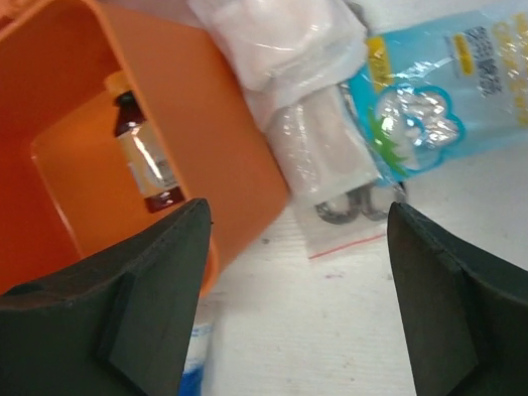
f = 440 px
**Splitting the photo into two halves along a vertical line through the gripper, is the medicine kit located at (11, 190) found in the left or right part?**
left

**Which side should I shove the medicine kit from, right or left, so it slides out of the frame across the more distant side edge?**
left

